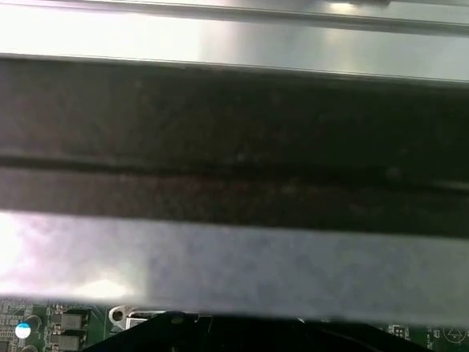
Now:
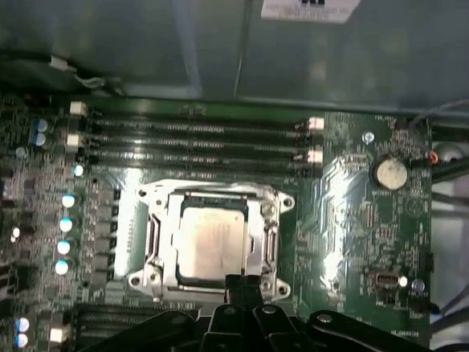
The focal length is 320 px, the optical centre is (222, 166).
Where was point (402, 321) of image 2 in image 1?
out of view
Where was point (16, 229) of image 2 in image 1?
out of view
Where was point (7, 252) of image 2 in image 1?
out of view
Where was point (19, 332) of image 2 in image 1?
out of view
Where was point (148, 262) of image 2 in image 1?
out of view
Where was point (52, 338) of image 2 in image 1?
out of view
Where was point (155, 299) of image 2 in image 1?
out of view
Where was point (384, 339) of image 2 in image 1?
on the gripper
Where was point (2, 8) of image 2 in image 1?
out of view
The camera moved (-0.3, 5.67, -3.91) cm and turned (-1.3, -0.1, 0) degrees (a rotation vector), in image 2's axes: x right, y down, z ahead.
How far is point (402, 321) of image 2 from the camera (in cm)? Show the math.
Same point in image 1: out of view, so can't triangulate
Estimated depth: about 20.2 cm
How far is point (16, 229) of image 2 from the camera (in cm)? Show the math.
Same point in image 1: out of view, so can't triangulate
Estimated depth: about 19.3 cm
